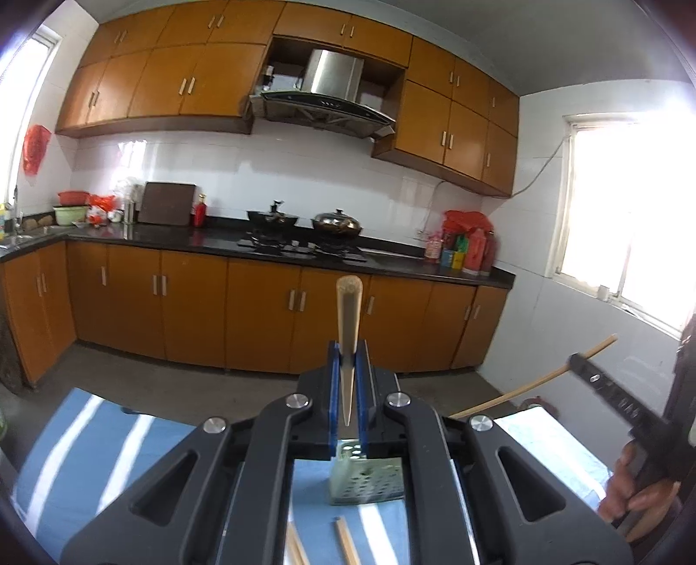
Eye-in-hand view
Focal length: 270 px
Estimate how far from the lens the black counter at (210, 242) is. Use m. 1.305 metres
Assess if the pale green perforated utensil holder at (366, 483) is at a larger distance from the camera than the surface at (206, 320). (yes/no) No
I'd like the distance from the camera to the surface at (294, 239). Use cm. 154.8 centimetres
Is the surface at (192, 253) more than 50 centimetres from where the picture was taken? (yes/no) Yes
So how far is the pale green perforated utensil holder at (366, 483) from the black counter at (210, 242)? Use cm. 136.3 centimetres
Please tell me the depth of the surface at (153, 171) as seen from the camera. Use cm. 143.5 centimetres
